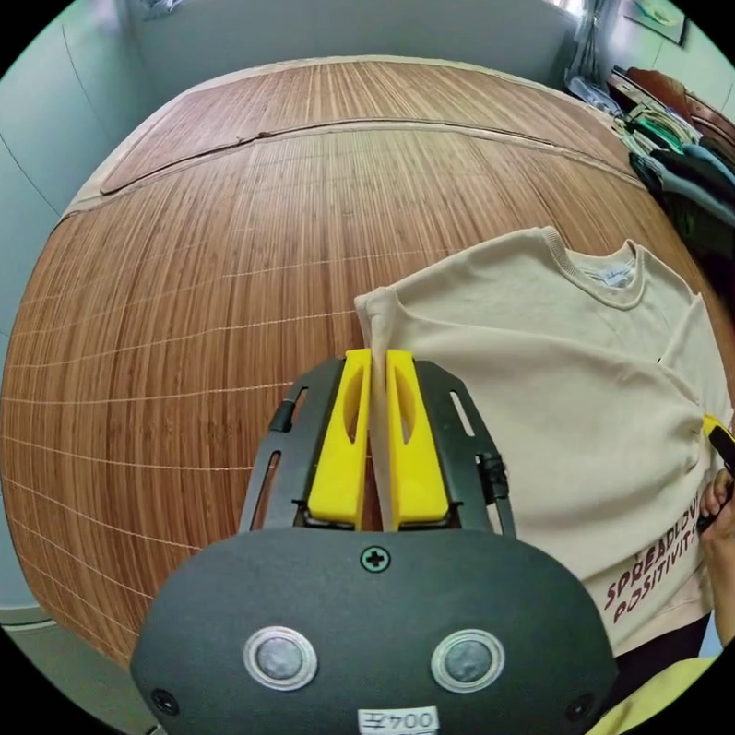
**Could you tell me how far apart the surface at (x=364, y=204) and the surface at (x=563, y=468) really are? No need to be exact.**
324 millimetres

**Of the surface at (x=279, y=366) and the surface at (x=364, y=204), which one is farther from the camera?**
the surface at (x=364, y=204)

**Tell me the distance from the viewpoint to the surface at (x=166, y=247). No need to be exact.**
245 millimetres

